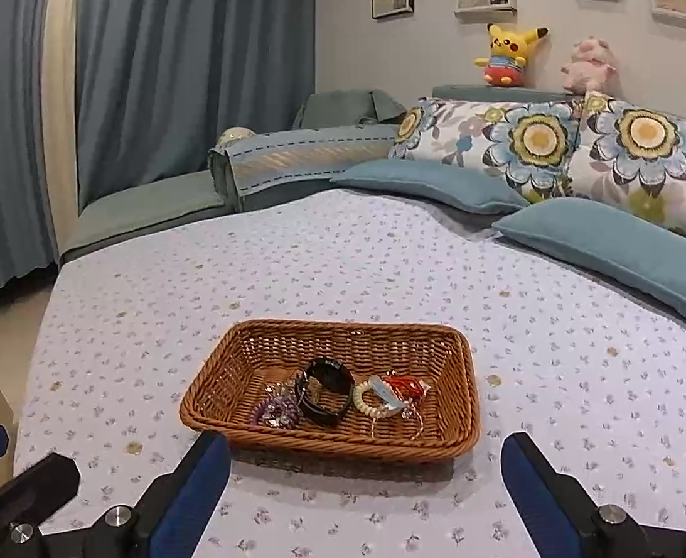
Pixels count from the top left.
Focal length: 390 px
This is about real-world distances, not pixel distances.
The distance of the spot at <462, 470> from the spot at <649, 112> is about one hundred centimetres.
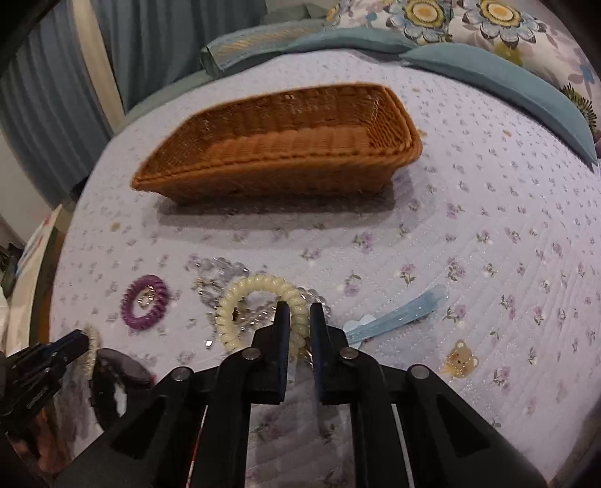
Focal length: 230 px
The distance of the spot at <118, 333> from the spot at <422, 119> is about fifty centimetres.
